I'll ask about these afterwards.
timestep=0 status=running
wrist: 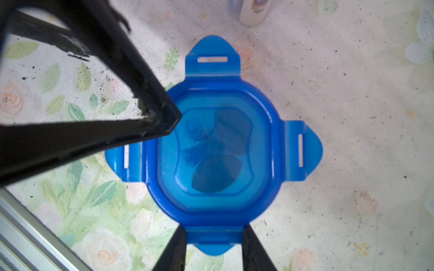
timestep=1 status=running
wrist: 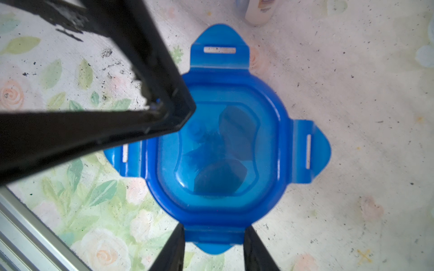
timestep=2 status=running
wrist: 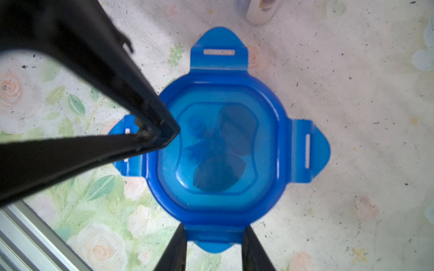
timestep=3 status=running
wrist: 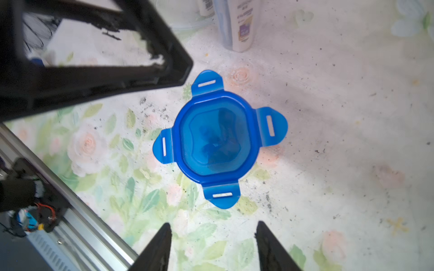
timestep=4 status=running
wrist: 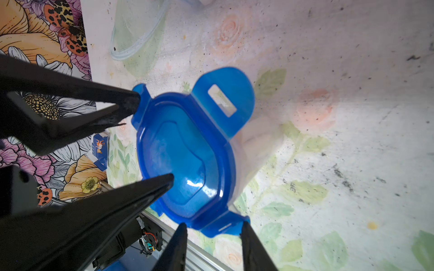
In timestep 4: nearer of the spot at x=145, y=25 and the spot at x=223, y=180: the spot at x=223, y=180
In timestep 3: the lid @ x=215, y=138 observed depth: 14 cm
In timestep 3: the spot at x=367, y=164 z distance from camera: 24 cm
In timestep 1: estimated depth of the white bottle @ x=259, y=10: 21 cm
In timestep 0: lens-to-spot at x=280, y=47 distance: 24 cm
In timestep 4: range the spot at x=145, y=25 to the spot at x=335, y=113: 38 cm
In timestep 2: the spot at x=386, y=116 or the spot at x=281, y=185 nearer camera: the spot at x=281, y=185
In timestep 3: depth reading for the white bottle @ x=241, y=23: 26 cm
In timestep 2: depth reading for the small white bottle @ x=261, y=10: 23 cm
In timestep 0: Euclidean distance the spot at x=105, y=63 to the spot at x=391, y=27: 40 cm
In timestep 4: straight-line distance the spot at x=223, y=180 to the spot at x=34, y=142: 13 cm
